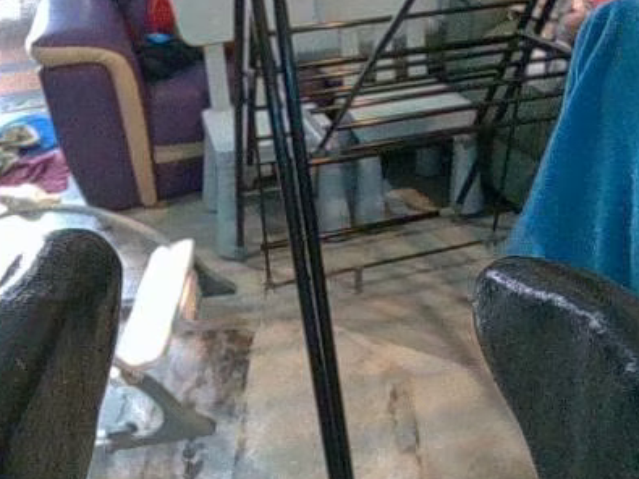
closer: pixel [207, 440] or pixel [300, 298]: Pixel [300, 298].
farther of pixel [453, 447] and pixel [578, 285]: Pixel [453, 447].
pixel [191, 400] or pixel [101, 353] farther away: Pixel [191, 400].
